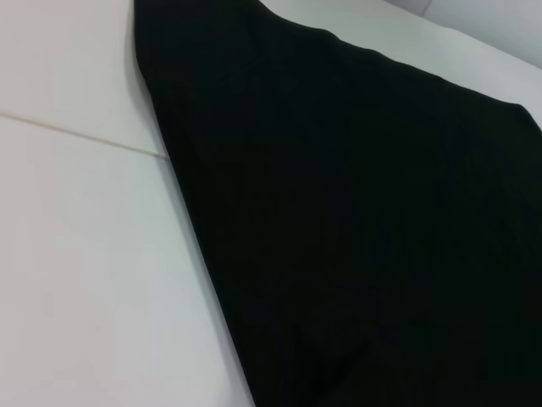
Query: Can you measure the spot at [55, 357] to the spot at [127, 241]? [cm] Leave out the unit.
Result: 7
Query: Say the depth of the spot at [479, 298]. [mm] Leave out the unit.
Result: 338
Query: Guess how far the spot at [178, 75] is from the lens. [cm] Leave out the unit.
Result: 37
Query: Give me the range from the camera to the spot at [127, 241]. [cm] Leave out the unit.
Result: 25
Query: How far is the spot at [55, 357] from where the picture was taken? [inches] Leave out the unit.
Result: 8
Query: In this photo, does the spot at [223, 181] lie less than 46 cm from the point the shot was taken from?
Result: Yes.
